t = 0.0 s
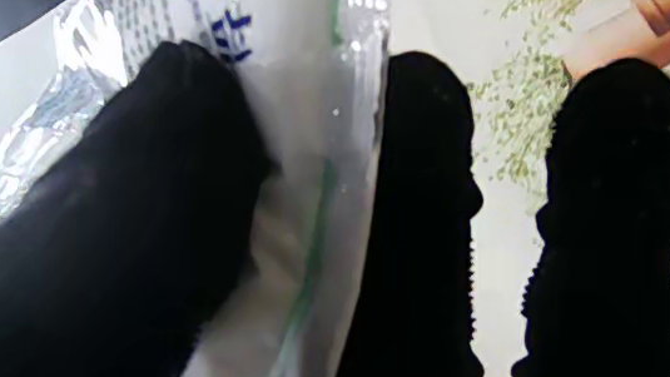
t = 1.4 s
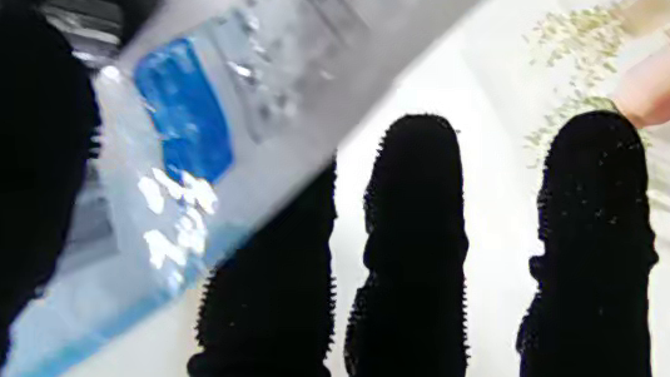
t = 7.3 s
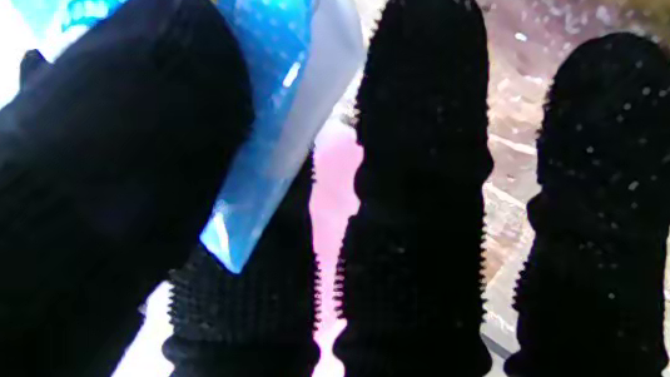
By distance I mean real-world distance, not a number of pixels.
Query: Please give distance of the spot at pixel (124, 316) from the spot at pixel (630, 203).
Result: Around 6.8 cm, point to point.
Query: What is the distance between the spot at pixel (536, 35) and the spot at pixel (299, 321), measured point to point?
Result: Just about 6.1 cm.
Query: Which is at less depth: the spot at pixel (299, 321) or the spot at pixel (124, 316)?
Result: The spot at pixel (124, 316), I think.
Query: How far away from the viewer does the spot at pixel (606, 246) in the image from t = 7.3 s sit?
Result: Estimated at 9.6 cm.
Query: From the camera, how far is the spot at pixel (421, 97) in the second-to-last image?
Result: The spot at pixel (421, 97) in the second-to-last image sits about 93.1 cm away.
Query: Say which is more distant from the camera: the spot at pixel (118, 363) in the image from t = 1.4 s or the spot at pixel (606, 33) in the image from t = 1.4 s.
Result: Probably the spot at pixel (118, 363) in the image from t = 1.4 s.
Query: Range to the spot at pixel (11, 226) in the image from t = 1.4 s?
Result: 6.5 cm.
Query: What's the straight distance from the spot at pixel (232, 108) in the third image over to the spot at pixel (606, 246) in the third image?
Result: Best guess: 5.6 cm.
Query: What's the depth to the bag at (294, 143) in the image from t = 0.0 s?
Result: Somewhere near 8.7 cm.
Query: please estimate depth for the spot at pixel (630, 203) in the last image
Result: About 9.4 cm.
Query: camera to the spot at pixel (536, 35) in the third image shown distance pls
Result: It's roughly 11.0 cm from the lens.
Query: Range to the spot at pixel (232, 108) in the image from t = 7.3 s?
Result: Its depth is about 8.2 cm.
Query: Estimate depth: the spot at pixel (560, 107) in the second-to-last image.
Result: I'd say 78.1 cm.
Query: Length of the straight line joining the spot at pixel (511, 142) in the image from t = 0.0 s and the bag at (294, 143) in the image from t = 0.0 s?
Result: Somewhere around 63.9 cm.
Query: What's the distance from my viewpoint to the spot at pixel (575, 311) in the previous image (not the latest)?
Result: 10.1 cm or so.
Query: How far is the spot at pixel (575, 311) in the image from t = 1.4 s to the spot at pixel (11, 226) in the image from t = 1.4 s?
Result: About 7.7 cm.
